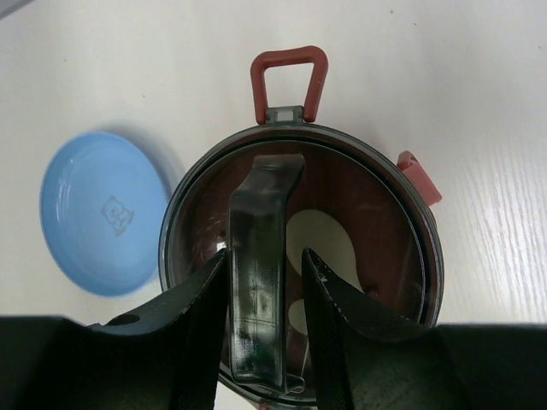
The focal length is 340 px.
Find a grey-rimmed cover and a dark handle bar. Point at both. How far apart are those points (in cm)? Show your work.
Grey-rimmed cover: at (367, 222), depth ≈ 16.1 cm
Dark handle bar: at (261, 256), depth ≈ 11.5 cm
Gap across the image ≈ 5.1 cm
Depth gap = 16.1 − 11.5 = 4.6 cm
Distance = √(gap across the image² + depth gap²) = √(5.1² + 4.6²) = 6.9 cm
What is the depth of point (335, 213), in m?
0.165
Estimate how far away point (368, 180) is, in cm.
15.8
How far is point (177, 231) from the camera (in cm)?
17.6
